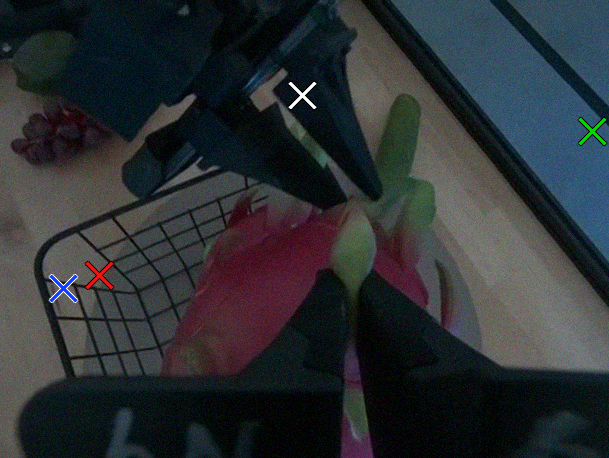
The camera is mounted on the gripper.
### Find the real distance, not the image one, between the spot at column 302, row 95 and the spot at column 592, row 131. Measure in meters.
about 1.911 m

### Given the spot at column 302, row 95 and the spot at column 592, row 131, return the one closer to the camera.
the spot at column 302, row 95

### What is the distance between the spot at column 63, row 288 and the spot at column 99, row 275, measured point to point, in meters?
about 0.033 m

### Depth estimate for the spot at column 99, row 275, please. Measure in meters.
about 0.390 m

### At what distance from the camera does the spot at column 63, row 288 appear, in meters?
about 0.381 m

